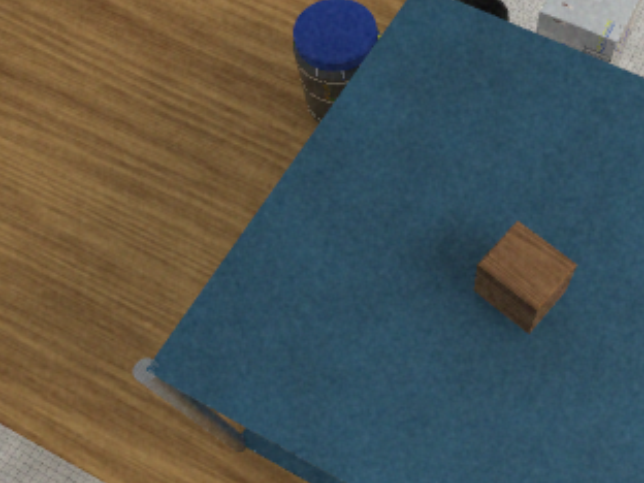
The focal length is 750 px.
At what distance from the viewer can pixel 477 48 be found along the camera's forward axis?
1.788 feet

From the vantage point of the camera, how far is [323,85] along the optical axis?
74.6 centimetres

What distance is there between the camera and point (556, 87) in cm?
52.2

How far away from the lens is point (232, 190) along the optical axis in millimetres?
804

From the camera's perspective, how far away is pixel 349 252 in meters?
0.488

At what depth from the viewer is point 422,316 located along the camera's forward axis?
462 mm

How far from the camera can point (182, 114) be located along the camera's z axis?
2.802 ft

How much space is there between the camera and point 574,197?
0.483 meters

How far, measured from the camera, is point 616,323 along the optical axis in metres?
0.443
